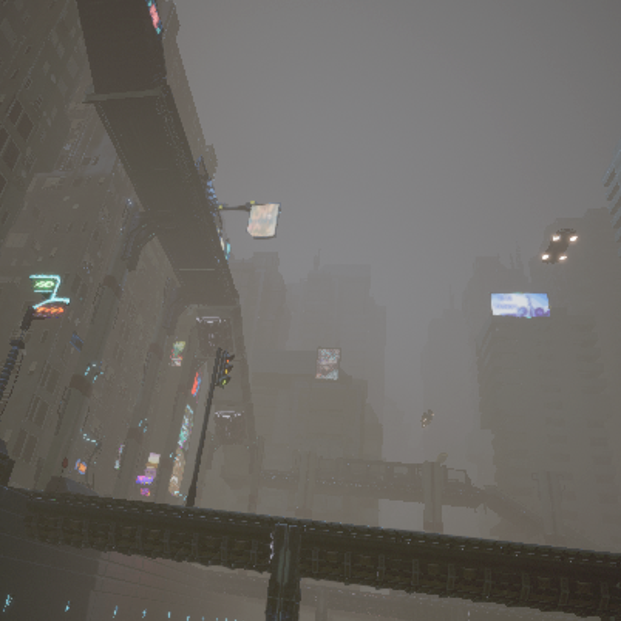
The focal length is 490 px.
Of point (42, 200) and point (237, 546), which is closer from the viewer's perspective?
point (237, 546)

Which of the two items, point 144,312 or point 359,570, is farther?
point 144,312

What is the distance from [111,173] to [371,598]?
50.4m

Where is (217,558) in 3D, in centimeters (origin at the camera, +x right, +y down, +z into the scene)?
(-414, 1096, 2016)

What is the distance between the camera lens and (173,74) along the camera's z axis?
70845 mm

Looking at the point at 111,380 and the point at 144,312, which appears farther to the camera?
the point at 144,312

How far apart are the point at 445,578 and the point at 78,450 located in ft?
125

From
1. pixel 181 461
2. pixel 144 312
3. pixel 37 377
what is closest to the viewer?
pixel 37 377

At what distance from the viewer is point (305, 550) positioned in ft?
64.8

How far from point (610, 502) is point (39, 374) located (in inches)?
3198

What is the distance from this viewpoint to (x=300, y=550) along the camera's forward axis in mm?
19768

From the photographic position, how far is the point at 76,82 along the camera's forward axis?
45.9 m

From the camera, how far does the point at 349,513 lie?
252 feet

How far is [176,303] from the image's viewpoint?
50588mm

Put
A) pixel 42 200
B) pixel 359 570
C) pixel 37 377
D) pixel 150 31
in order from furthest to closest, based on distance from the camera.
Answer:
pixel 42 200, pixel 37 377, pixel 150 31, pixel 359 570

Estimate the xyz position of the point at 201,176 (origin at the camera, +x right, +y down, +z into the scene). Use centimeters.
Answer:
(-1001, -1160, 4527)

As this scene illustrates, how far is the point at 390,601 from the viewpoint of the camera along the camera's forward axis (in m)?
48.0

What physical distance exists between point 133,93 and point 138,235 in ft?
40.8

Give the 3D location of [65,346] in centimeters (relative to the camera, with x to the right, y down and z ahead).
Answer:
(-2159, 322, 4099)

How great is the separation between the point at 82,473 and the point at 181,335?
3194 cm

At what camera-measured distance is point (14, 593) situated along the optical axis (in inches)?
802

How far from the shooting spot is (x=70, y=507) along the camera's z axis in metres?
21.0

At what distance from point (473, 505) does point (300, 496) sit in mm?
24105
